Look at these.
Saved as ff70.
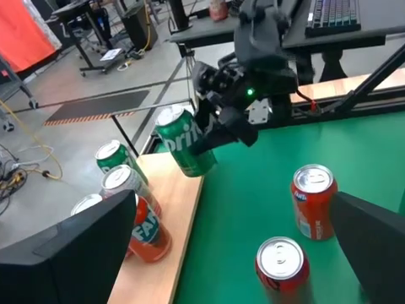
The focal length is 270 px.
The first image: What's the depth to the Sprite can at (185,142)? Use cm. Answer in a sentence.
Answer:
The photo places the Sprite can at (185,142) at a depth of 43.6 cm.
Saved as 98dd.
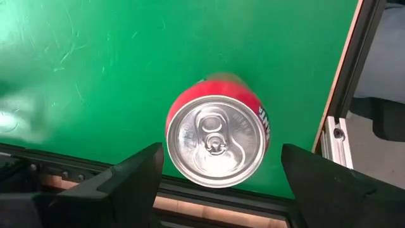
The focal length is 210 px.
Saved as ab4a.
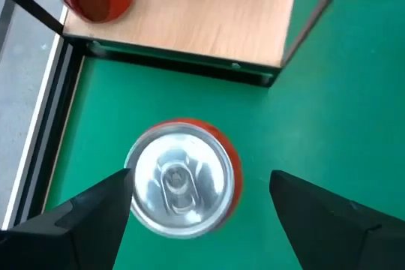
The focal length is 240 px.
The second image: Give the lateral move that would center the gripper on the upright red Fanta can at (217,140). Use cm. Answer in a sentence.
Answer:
The TCP must translate sideways to align with the upright red Fanta can at (217,140), by 0.3 cm to the left.
